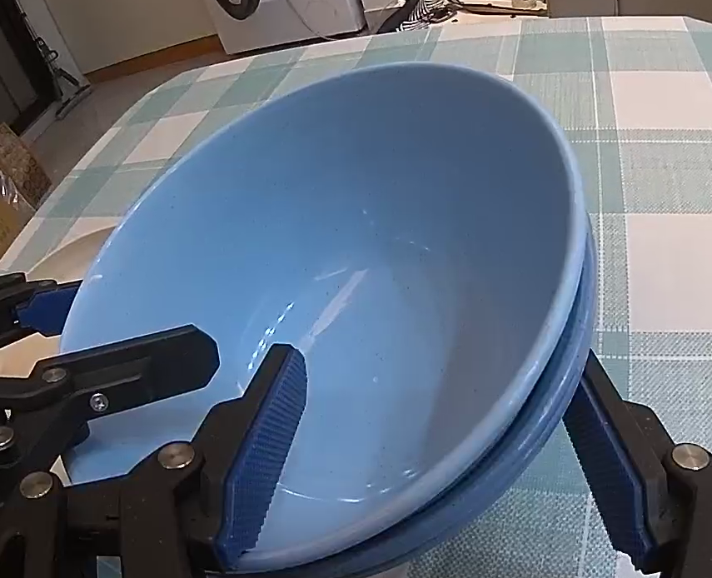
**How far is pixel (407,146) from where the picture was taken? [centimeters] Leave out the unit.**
18

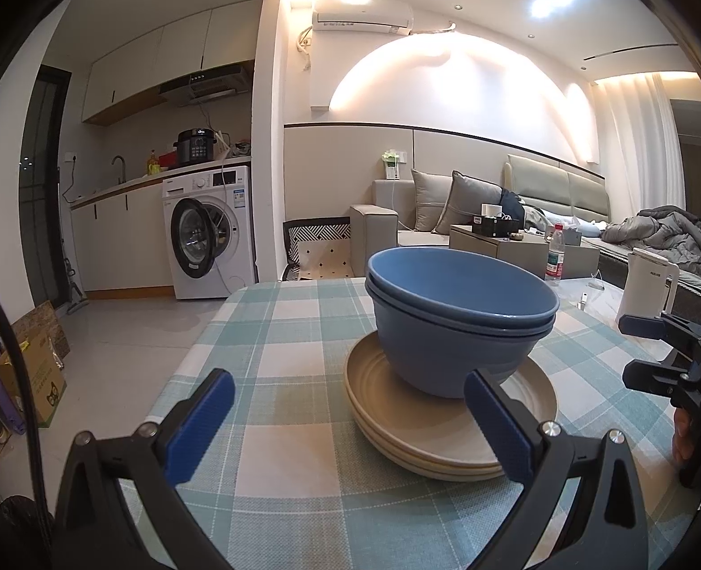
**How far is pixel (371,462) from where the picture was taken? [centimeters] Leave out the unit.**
18

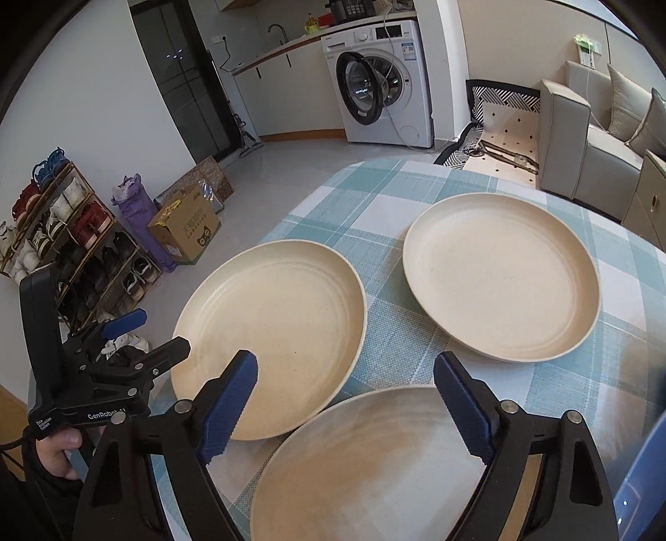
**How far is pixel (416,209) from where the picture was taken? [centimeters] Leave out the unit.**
29

